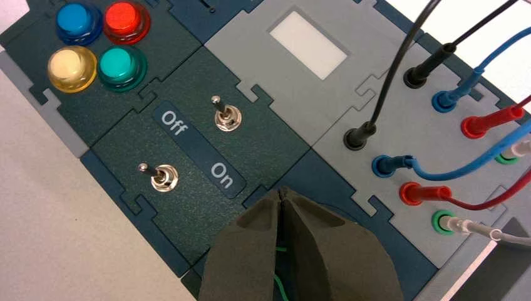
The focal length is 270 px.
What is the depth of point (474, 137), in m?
0.16
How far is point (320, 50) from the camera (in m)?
0.17
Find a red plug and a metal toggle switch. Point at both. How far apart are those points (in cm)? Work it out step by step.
Red plug: at (426, 192), depth ≈ 13.5 cm
Metal toggle switch: at (164, 177), depth ≈ 15.8 cm
Offset in the image plane ≈ 14.2 cm
Depth offset = 15.8 − 13.5 = 2.3 cm
Distance = √(offset in the image plane² + depth offset²) = √(14.2² + 2.3²) = 14.4 cm
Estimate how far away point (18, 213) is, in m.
0.25
